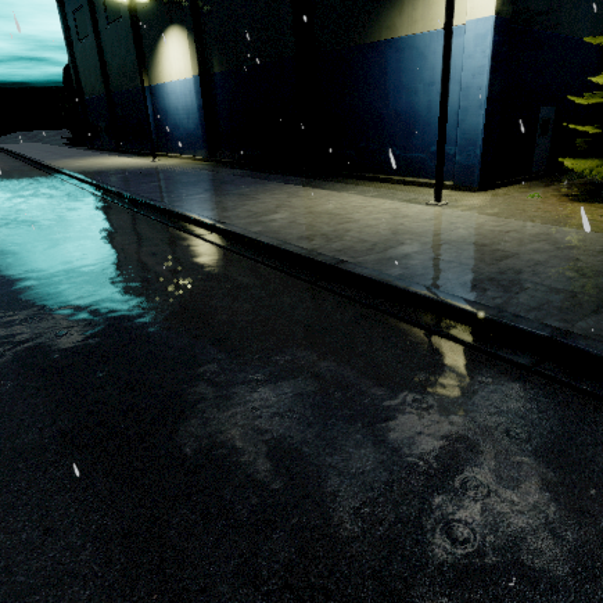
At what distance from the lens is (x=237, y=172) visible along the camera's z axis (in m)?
23.2

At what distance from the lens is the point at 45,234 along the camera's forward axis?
470 inches

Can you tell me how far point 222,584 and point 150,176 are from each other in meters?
21.0

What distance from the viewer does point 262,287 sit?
753cm

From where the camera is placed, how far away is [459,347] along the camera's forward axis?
5.26 meters

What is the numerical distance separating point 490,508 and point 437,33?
53.3 ft

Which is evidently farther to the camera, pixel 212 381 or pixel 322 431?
pixel 212 381

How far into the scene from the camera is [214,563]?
114 inches

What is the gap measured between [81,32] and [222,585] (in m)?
55.9

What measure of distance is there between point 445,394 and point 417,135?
14.5 m

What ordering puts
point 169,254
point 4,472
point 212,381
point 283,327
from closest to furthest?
point 4,472 < point 212,381 < point 283,327 < point 169,254

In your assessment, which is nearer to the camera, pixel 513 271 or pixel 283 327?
pixel 283 327

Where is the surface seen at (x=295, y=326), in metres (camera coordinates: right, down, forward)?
(-0.06, 0.34, 6.06)

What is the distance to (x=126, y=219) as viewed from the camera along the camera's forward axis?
43.8ft

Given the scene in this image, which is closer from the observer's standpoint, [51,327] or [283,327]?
[283,327]

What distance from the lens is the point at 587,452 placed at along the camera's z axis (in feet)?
11.6

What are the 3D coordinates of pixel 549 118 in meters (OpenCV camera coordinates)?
(10.25, -7.53, 17.48)

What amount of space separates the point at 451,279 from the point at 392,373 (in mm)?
2537

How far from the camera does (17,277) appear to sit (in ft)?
28.4

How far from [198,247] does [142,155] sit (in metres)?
31.5

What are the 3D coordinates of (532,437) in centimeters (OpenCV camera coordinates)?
(202, 118, 374)

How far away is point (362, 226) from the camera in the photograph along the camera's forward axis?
400 inches

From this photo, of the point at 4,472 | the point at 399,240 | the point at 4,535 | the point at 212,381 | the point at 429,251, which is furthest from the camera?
the point at 399,240
